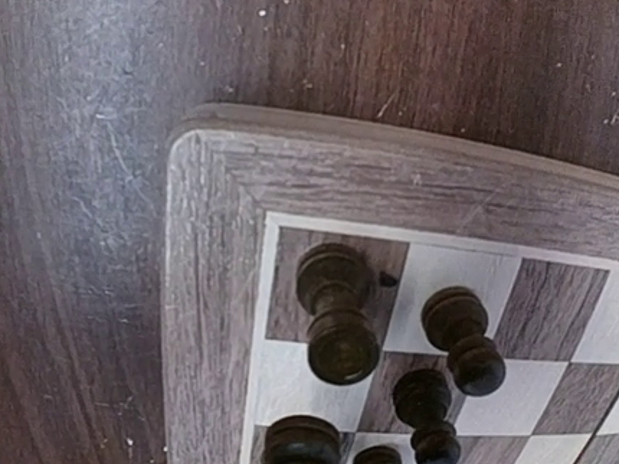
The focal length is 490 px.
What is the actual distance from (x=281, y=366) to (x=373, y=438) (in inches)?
1.54

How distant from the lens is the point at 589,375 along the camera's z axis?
130 mm

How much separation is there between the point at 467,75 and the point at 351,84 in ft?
0.101

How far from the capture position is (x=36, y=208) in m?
0.128

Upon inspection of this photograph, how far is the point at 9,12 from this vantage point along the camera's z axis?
10.5 centimetres

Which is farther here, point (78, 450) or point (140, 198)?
point (78, 450)

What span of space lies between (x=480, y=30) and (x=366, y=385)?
9.9cm

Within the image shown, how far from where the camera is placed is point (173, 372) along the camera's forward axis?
0.401ft

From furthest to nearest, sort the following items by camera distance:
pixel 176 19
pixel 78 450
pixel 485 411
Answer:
pixel 78 450, pixel 485 411, pixel 176 19

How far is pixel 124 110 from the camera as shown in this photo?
0.119m

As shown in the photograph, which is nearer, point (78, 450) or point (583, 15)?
point (583, 15)

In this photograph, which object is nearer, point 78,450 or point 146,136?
point 146,136

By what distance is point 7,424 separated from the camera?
0.161 meters

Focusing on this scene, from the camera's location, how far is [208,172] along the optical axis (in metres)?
0.102

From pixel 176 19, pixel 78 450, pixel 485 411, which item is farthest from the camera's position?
pixel 78 450

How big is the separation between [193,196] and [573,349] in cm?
11.2

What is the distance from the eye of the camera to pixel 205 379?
124 millimetres

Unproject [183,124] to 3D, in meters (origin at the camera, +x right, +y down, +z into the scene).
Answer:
(-0.027, -0.023, 0.100)

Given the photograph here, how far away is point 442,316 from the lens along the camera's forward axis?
110 millimetres

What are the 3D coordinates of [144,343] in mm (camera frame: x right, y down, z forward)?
(-53, 35, 148)

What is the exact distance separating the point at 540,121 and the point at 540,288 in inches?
1.84

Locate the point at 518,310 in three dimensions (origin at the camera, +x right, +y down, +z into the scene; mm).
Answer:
(55, 20, 119)

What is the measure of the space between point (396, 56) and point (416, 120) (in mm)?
18
